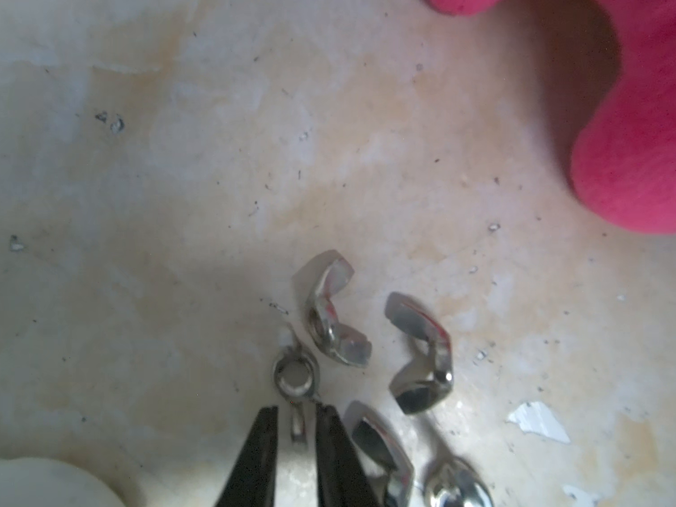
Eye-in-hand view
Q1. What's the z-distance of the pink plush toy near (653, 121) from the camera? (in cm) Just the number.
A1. 7.2

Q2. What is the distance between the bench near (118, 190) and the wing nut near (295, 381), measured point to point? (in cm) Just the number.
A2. 8.6

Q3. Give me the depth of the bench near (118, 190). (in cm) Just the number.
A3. 9.5

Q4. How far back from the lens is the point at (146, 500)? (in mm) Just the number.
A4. 99

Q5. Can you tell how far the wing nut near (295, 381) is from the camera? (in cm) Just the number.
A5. 10.0

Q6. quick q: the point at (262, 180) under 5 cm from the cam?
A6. Nope.

